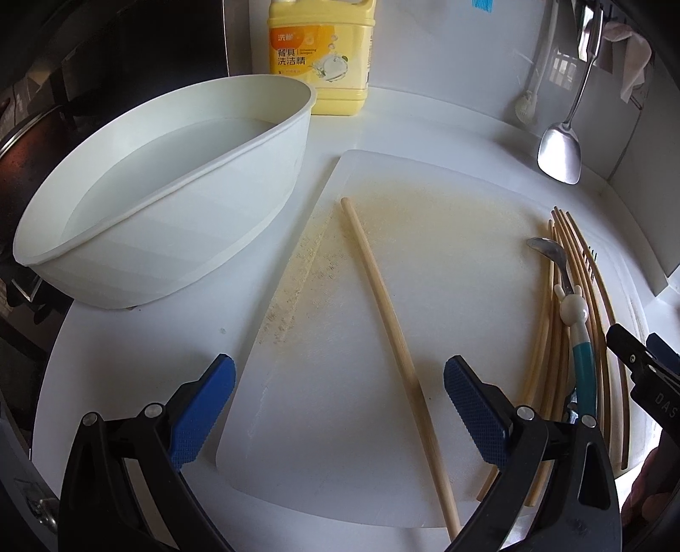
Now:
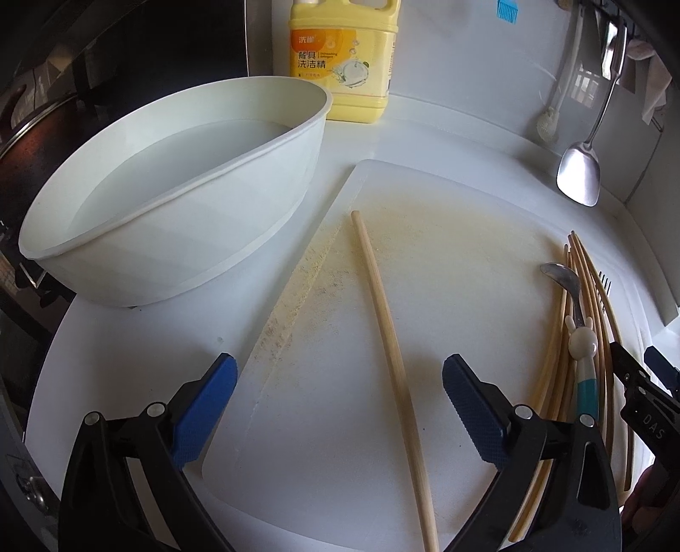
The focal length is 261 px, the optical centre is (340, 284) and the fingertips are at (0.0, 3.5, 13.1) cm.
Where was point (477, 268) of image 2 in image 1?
[466, 245]
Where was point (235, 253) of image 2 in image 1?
[233, 243]
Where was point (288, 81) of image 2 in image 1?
[271, 78]
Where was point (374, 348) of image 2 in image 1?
[374, 322]
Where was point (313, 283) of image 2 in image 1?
[310, 267]
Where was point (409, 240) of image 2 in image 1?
[399, 222]
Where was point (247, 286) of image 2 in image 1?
[246, 276]
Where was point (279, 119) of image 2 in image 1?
[263, 116]
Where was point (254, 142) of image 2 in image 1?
[241, 138]
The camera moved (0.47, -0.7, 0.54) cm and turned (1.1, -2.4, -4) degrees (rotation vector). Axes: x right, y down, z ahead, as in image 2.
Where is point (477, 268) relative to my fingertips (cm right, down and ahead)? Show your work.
In image 1: (466, 245)
Lens distortion: too large to triangulate
Depth by eye ~ 15.2 cm
Right of the camera ~ 8.8 cm
Down from the camera ~ -1.0 cm
From the fingertips = (right, down, depth) - fingertips = (8.8, -1.0, 15.2) - (0.0, 3.5, 13.1) = (8.8, -4.5, 2.1) cm
Would closing now pinch that exact spot? no
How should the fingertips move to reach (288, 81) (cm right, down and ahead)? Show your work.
In image 1: (271, 78)
Lens distortion: too large to triangulate
Depth by eye ~ 20.2 cm
Right of the camera ~ -5.3 cm
Down from the camera ~ -20.6 cm
From the fingertips = (right, down, depth) - fingertips = (-5.3, -20.6, 20.2) - (0.0, 3.5, 13.1) = (-5.3, -24.1, 7.1) cm
Would closing now pinch that exact spot? no
